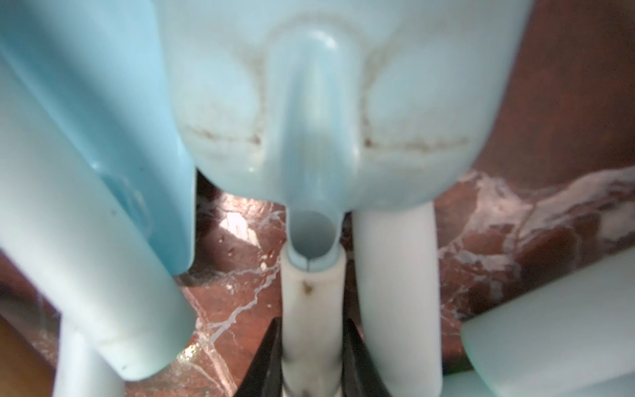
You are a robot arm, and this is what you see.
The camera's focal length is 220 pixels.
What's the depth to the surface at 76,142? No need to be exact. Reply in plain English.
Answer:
That's 6 cm.
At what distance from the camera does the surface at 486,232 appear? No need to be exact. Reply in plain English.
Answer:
About 8 cm from the camera.
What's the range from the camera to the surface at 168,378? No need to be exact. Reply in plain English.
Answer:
It's 13 cm away.
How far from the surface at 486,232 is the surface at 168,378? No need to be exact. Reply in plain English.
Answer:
Estimated: 17 cm.
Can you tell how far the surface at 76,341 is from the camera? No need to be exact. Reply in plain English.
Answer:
I'd estimate 6 cm.
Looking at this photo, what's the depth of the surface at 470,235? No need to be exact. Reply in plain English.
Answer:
I'd say 8 cm.
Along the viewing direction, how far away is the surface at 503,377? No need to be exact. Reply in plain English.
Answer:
Approximately 7 cm.
